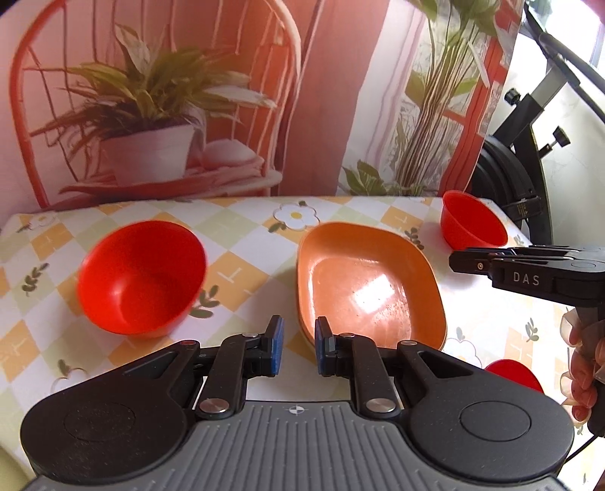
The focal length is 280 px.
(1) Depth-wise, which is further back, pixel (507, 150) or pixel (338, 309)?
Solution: pixel (507, 150)
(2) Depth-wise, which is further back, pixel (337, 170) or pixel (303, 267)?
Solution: pixel (337, 170)
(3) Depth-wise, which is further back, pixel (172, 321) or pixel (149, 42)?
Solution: pixel (149, 42)
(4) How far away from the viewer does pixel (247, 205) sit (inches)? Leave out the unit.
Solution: 14
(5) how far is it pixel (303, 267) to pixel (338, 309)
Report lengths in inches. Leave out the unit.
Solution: 2
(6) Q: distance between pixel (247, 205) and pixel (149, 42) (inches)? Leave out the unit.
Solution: 10
